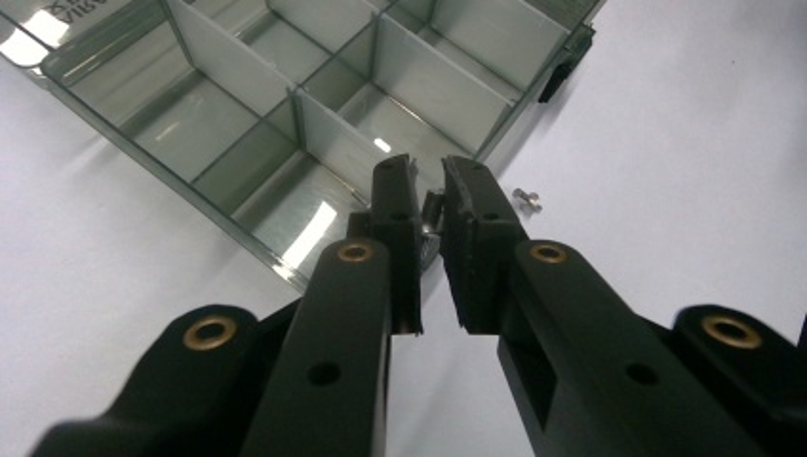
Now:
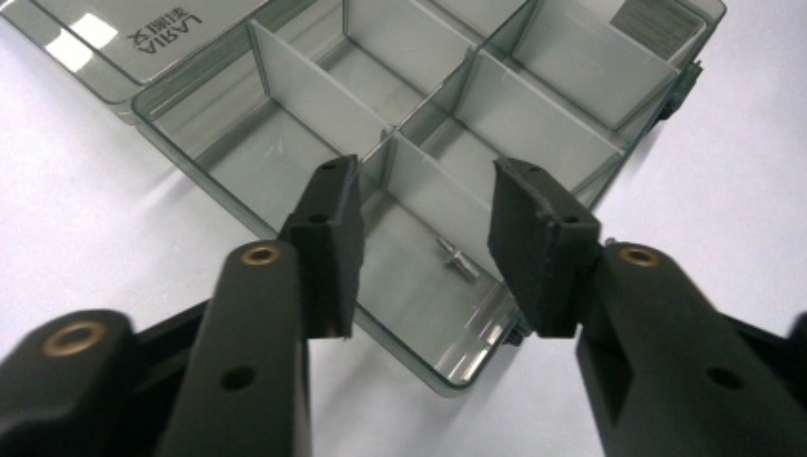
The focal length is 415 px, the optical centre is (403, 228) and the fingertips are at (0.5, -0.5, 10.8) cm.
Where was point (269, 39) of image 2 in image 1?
[183, 9]
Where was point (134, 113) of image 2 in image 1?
[46, 76]
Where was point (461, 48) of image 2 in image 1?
[366, 13]
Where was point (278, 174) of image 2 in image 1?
[204, 139]
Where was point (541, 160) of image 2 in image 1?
[450, 118]
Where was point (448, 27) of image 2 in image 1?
out of view
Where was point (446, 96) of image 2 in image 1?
[359, 59]
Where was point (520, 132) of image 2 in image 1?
[427, 89]
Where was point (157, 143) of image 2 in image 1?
[79, 112]
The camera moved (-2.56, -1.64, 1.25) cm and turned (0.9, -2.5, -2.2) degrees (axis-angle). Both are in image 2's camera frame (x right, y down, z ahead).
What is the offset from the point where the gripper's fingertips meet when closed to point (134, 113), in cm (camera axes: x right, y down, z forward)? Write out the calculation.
In image 1: (46, 76)
Lens distortion: small
With the camera's turn undone = (46, 76) rotated by (-0.9, 2.5, 2.2) degrees = (84, 76)
Disparity in x = 84 - 134 = -50 px
Pixels from centre = 84 - 403 = -319 px
Depth = (focal length · move right - pixels from centre · move ahead) / disparity = (415 · (-2.56) - (-319) · 1.25) / (-50) = (-1062.4 - (-398.75)) / (-50) = -663.65 / (-50) = 13.3 cm
Right of the camera ≈ -8.8 cm
Down from the camera ≈ -3.7 cm
Offset = (right, down, depth) - fingertips = (-8.8, -3.7, 13.3) - (0.5, -0.5, 10.8) = (-9.3, -3.2, 2.5) cm
Would closing now pinch that exact spot? no
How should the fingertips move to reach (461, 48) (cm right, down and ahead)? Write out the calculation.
In image 1: (366, 13)
Lens distortion: small
With the camera's turn undone = (366, 13) rotated by (-0.9, 2.5, 2.2) degrees = (392, 21)
Disparity in x = 392 - 461 = -69 px
Pixels from centre = 392 - 403 = -11 px
Depth = (focal length · move right - pixels from centre · move ahead) / disparity = (415 · (-2.56) - (-11) · 1.25) / (-69) = (-1062.4 - (-13.75)) / (-69) = -1048.65 / (-69) = 15.2 cm
Right of the camera = (x - centre x) · depth / focal length = (461 - 403) · 15.2 / 415 = 2.1 cm
Down from the camera = (y - centre y) · depth / focal length = (48 - 228) · 15.2 / 415 = -6.6 cm
Offset = (right, down, depth) - fingertips = (2.1, -6.6, 15.2) - (0.5, -0.5, 10.8) = (1.6, -6.1, 4.4) cm
Would closing now pinch that exact spot? no
